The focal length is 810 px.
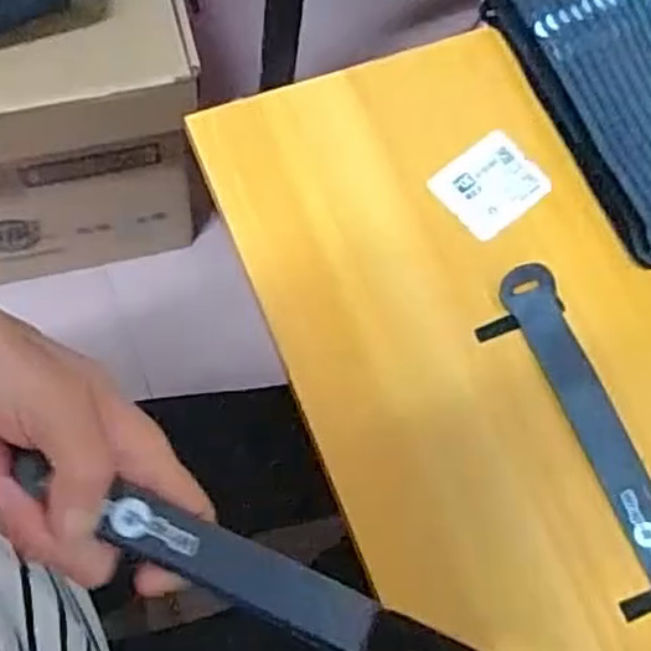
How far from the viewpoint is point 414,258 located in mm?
471

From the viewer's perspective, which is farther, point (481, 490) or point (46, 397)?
point (481, 490)

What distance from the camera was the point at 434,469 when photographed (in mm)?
429

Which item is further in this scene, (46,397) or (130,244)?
(130,244)

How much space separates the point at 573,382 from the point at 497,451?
2.44 inches

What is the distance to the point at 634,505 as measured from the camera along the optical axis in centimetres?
43.1

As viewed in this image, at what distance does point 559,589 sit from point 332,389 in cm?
15.6

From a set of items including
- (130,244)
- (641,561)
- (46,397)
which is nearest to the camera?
(46,397)

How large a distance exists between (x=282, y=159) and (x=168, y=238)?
0.50 meters

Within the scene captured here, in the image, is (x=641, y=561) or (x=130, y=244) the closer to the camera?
(x=641, y=561)

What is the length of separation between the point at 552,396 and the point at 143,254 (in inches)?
25.04

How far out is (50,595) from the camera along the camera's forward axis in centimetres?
39.8

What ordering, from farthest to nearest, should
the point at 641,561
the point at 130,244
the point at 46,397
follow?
the point at 130,244 > the point at 641,561 > the point at 46,397

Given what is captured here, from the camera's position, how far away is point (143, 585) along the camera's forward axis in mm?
267

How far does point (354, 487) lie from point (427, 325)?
10.2 centimetres

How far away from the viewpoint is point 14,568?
0.39m

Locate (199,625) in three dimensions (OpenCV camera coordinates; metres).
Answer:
(-0.086, 0.204, 0.529)

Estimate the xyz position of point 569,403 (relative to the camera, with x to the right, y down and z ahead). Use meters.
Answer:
(0.134, 0.045, 0.453)

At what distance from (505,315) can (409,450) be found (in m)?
0.10

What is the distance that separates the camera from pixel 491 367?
45.1 cm

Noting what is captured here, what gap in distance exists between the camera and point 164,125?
706 millimetres

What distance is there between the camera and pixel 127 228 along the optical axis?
36.09 inches

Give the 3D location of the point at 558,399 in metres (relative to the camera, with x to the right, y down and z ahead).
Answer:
(0.128, 0.043, 0.452)
